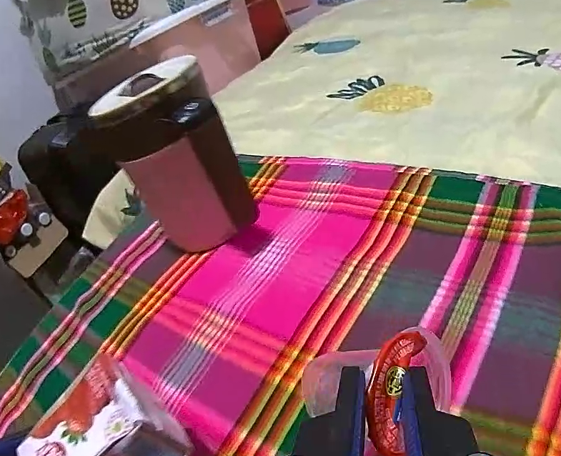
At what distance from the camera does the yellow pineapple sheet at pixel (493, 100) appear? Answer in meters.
Maybe 0.542 meters.
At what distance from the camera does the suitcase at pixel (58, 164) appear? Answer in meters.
Maybe 0.940 meters.
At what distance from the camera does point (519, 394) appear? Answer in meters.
Maybe 0.171 meters.
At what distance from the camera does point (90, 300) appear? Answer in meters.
Maybe 0.361 meters.
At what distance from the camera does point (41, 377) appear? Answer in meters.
Maybe 0.310 meters.
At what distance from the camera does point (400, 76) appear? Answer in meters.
Maybe 0.689 meters.
